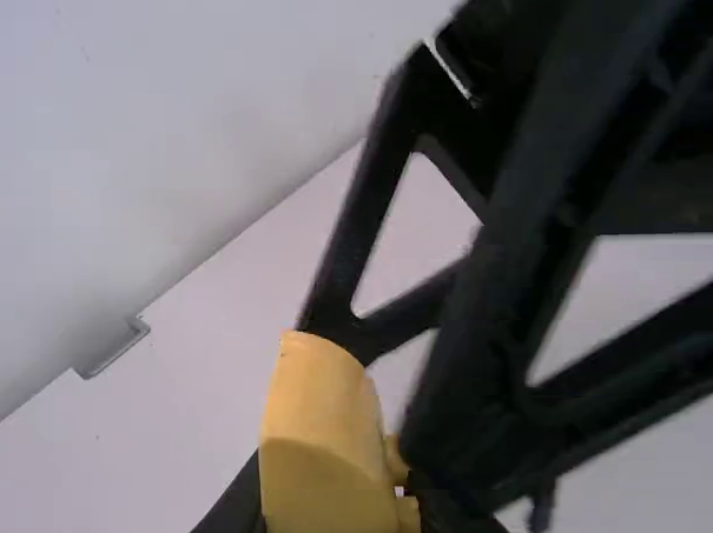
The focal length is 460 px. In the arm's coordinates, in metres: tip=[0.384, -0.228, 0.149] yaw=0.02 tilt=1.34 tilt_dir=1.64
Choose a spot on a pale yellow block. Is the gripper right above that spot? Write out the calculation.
Pale yellow block: at (325, 460)
Spot straight below the gripper: (348, 453)
Error right in the picture ≈ 0.004 m
Error up in the picture ≈ -0.017 m
Picture right, in the arm's axes = (cos(yaw), sin(yaw)) = (cos(0.02), sin(0.02)) = (1.000, 0.020)
Picture up, in the arm's axes = (-sin(yaw), cos(yaw)) = (-0.020, 1.000)
Move = error right × picture right + error up × picture up = 0.004 × (1.000, 0.020) + (-0.017) × (-0.020, 1.000) = (0.004, -0.017) m
New position = tip + move = (0.384, -0.228) + (0.004, -0.017) = (0.388, -0.245) m
Length of the move = √(0.004² + (-0.017)²) = 0.017 m
Lined up (within 0.02 m)? 0.017 < 0.02, so yes
